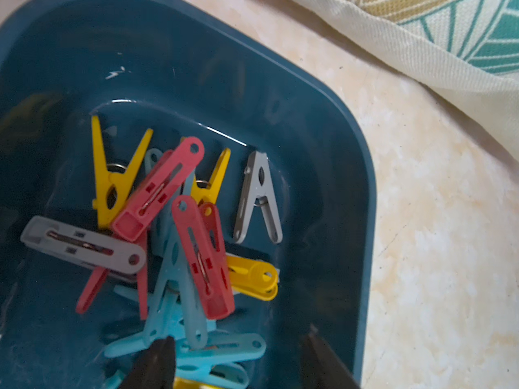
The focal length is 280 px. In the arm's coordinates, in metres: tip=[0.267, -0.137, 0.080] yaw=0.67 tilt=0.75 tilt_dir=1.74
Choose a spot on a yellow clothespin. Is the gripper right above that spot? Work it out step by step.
Yellow clothespin: at (252, 274)
Where the gripper would land: (206, 328)
Error right in the picture ≈ 0.025 m
Error up in the picture ≈ 0.021 m
Picture right, in the arm's axes = (cos(yaw), sin(yaw)) = (cos(0.67), sin(0.67)) = (0.784, 0.621)
Picture up, in the arm's axes = (-sin(yaw), cos(yaw)) = (-0.621, 0.784)
Move = error right · picture right + error up · picture up = 0.025 · (0.784, 0.621) + 0.021 · (-0.621, 0.784) = (0.007, 0.032) m
Goal = tip + move = (0.267, -0.137) + (0.007, 0.032) = (0.274, -0.105) m
Distance to move = √(0.007² + 0.032²) = 0.033 m
Lined up (within 0.02 m)? 0.033 ≥ 0.02, so no
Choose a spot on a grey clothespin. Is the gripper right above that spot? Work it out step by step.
Grey clothespin: at (257, 194)
Where the gripper would land: (206, 328)
Error right in the picture ≈ 0.040 m
Error up in the picture ≈ 0.064 m
Picture right, in the arm's axes = (cos(yaw), sin(yaw)) = (cos(0.67), sin(0.67)) = (0.784, 0.621)
Picture up, in the arm's axes = (-sin(yaw), cos(yaw)) = (-0.621, 0.784)
Move = error right · picture right + error up · picture up = 0.040 · (0.784, 0.621) + 0.064 · (-0.621, 0.784) = (-0.008, 0.075) m
Goal = tip + move = (0.267, -0.137) + (-0.008, 0.075) = (0.259, -0.062) m
Distance to move = √((-0.008)² + 0.075²) = 0.075 m
Lined up (within 0.02 m)? 0.075 ≥ 0.02, so no
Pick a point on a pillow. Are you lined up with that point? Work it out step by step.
Pillow: at (505, 29)
Where the gripper would land: (206, 328)
Error right in the picture ≈ 0.139 m
Error up in the picture ≈ 0.139 m
Picture right, in the arm's axes = (cos(yaw), sin(yaw)) = (cos(0.67), sin(0.67)) = (0.784, 0.621)
Picture up, in the arm's axes = (-sin(yaw), cos(yaw)) = (-0.621, 0.784)
Move = error right · picture right + error up · picture up = 0.139 · (0.784, 0.621) + 0.139 · (-0.621, 0.784) = (0.023, 0.195) m
Goal = tip + move = (0.267, -0.137) + (0.023, 0.195) = (0.290, 0.058) m
Distance to move = √(0.023² + 0.195²) = 0.196 m
Lined up (within 0.02 m)? 0.196 ≥ 0.02, so no
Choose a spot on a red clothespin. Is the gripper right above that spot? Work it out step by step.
Red clothespin: at (197, 221)
Where the gripper would land: (206, 328)
Error right in the picture ≈ -0.006 m
Error up in the picture ≈ 0.046 m
Picture right, in the arm's axes = (cos(yaw), sin(yaw)) = (cos(0.67), sin(0.67)) = (0.784, 0.621)
Picture up, in the arm's axes = (-sin(yaw), cos(yaw)) = (-0.621, 0.784)
Move = error right · picture right + error up · picture up = -0.006 · (0.784, 0.621) + 0.046 · (-0.621, 0.784) = (-0.033, 0.032) m
Goal = tip + move = (0.267, -0.137) + (-0.033, 0.032) = (0.234, -0.105) m
Distance to move = √((-0.033)² + 0.032²) = 0.046 m
Lined up (within 0.02 m)? 0.046 ≥ 0.02, so no
